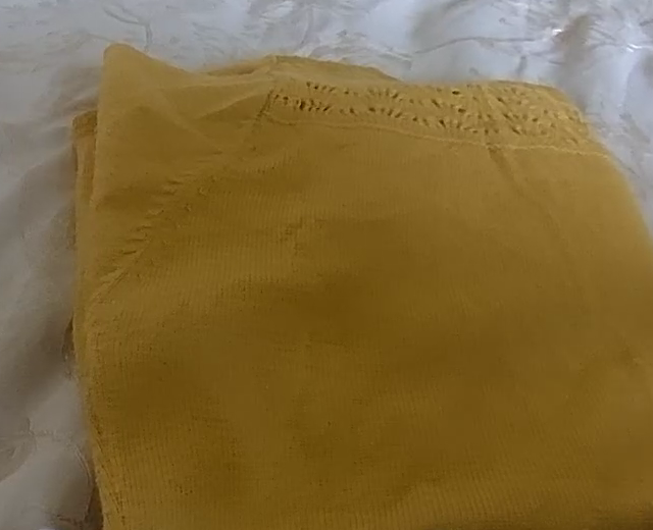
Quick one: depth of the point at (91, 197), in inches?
10.8 inches from the camera.

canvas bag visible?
No

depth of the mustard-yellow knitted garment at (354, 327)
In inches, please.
9.5 inches or so.

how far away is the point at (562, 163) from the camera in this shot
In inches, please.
Maybe 12.2 inches.

